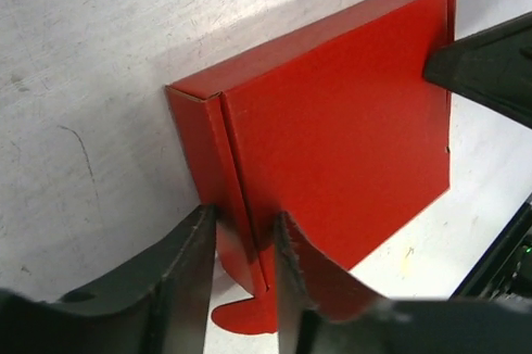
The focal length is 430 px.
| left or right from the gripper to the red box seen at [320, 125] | right |
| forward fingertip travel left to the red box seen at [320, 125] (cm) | 3 |
